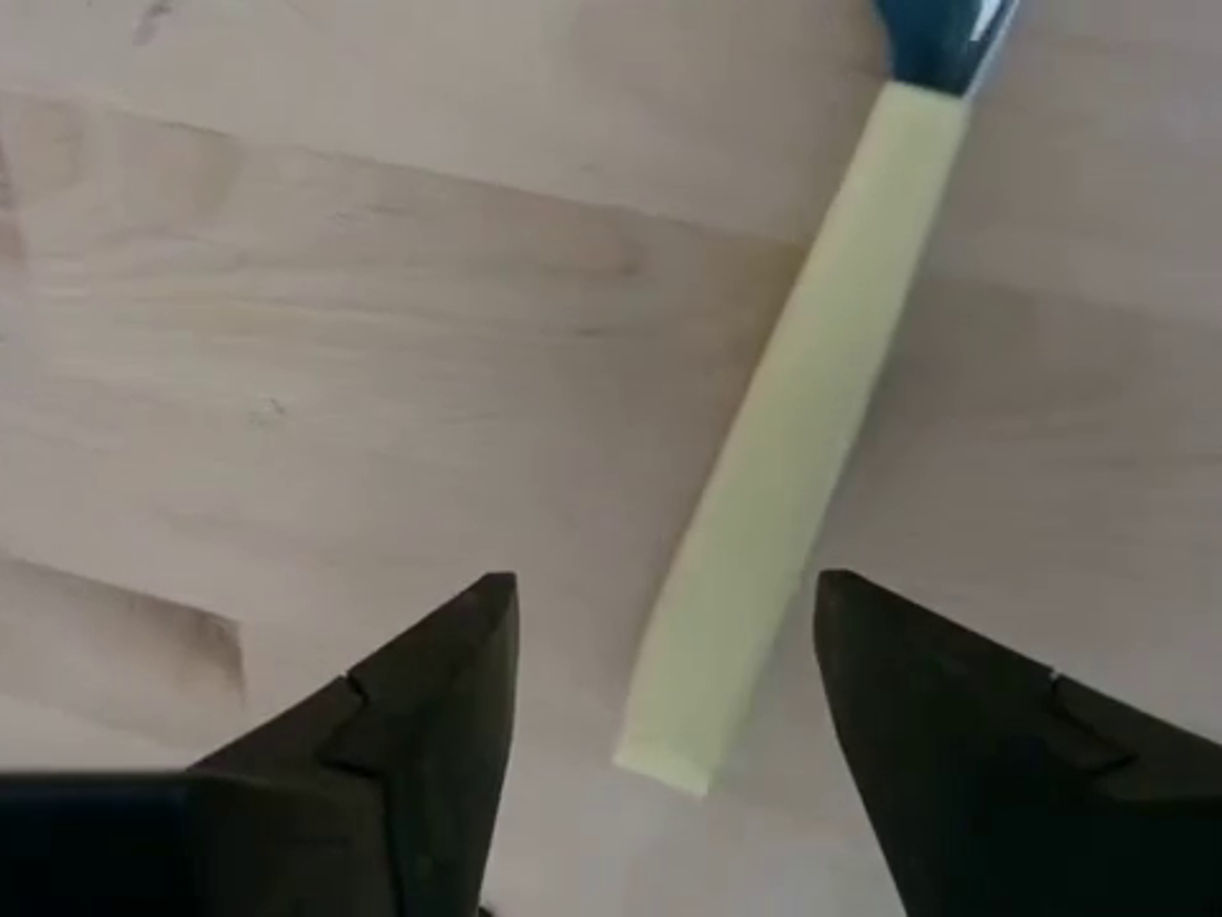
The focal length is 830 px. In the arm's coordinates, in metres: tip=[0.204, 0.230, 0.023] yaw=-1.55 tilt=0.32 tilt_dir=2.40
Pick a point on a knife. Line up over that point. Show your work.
Knife: at (787, 459)
Where the gripper would land: (685, 509)
Error right in the image ≈ 0.013 m
Error up in the image ≈ 0.014 m
Image right, in the arm's axes = (cos(yaw), sin(yaw)) = (cos(-1.55), sin(-1.55)) = (0.021, -1.000)
Image up, in the arm's axes = (-sin(yaw), cos(yaw)) = (1.000, 0.021)
Move = error right × image right + error up × image up = 0.013 × (0.021, -1.000) + 0.014 × (1.000, 0.021) = (0.014, -0.013) m
New position = tip + move = (0.204, 0.230) + (0.014, -0.013) = (0.218, 0.217) m
Length of the move = √(0.014² + (-0.013)²) = 0.019 m
Lined up to begin with (within 0.02 m)? 0.019 < 0.02, so yes
